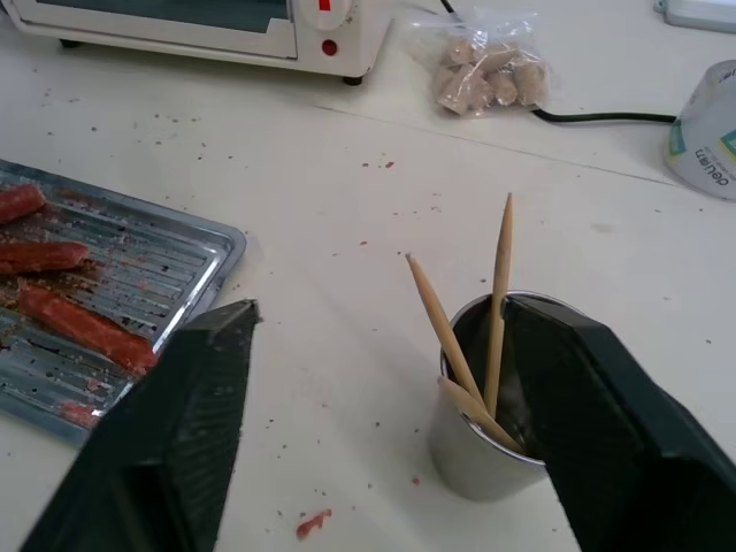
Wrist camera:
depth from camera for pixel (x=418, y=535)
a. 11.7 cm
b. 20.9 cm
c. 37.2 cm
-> b. 20.9 cm
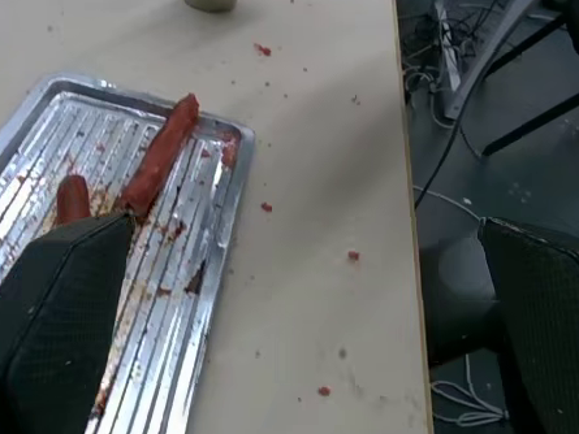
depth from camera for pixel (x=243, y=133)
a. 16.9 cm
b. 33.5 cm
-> b. 33.5 cm
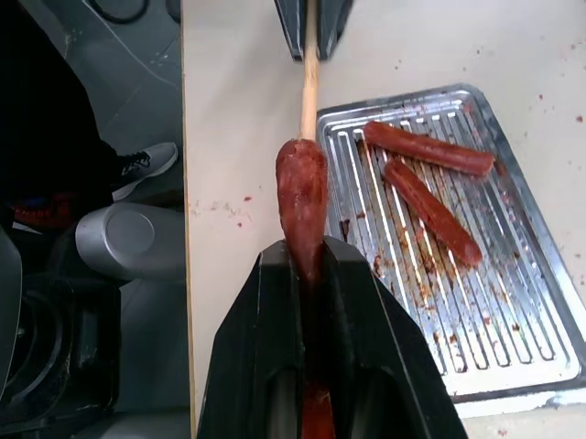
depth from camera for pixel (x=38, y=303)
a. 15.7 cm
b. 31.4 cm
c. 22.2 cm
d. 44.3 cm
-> b. 31.4 cm
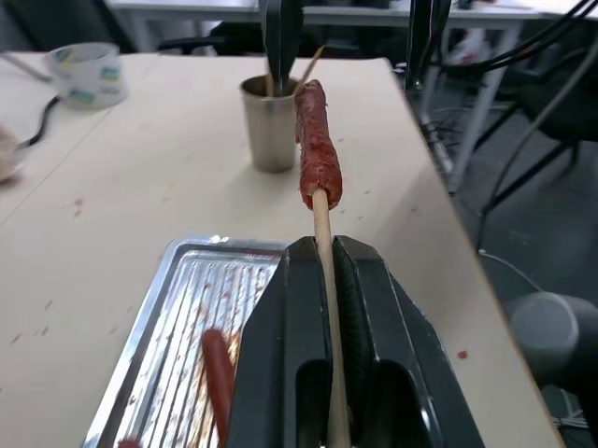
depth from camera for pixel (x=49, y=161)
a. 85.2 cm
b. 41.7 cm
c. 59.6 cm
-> b. 41.7 cm
